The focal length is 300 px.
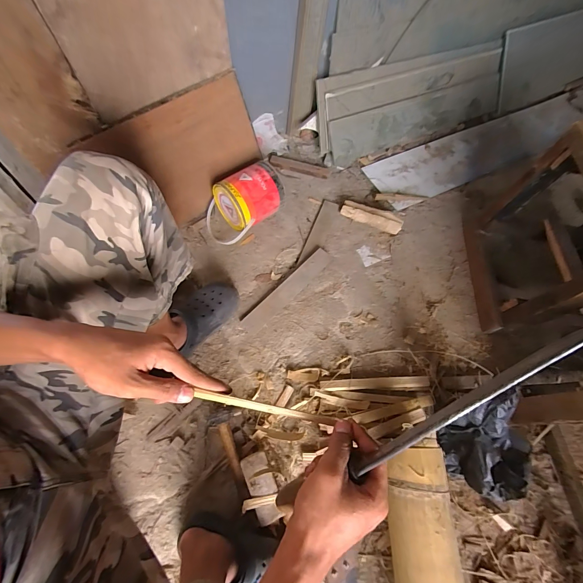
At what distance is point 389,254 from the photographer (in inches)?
37.17

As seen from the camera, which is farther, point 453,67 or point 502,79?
point 502,79

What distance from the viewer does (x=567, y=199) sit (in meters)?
1.17

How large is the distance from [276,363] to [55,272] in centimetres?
51.8

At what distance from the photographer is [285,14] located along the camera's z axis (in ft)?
2.75

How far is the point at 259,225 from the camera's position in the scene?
0.93 metres

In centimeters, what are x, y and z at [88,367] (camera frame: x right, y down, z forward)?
(-18.8, 7.0, 27.2)

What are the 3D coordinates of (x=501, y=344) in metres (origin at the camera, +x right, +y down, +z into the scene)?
(0.601, 0.153, 0.863)

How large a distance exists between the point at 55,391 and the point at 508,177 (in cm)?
149.7

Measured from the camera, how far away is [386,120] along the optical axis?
109.4cm

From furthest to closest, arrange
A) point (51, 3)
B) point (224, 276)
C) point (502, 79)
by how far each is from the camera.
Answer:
point (502, 79) > point (224, 276) > point (51, 3)

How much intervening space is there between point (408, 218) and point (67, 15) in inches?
38.18

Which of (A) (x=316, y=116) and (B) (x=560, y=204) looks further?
(B) (x=560, y=204)

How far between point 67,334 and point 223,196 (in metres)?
0.64

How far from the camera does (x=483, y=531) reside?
641 mm

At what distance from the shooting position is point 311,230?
0.95 m

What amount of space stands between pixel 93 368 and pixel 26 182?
0.89 meters

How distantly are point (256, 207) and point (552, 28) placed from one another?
1.57m

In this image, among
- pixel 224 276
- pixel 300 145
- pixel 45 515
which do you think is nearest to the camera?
pixel 45 515

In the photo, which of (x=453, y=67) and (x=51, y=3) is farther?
(x=453, y=67)

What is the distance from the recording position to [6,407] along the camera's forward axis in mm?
349

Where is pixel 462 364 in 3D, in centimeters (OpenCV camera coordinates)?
(45.0, 19.3, 79.2)

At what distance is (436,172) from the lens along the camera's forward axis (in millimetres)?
1129
